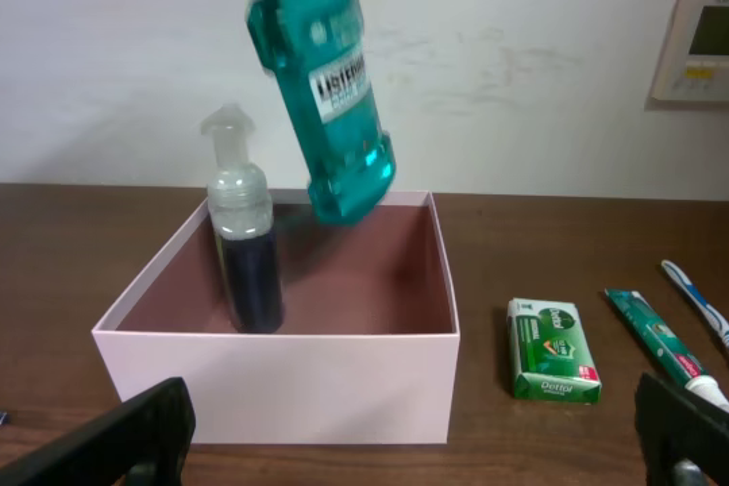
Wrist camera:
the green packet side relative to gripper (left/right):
Right.
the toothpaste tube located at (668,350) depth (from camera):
33 centimetres.
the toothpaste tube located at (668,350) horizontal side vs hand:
Right.
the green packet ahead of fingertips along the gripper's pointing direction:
17 centimetres.
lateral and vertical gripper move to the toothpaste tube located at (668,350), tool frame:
Right 20 centimetres and down 14 centimetres.
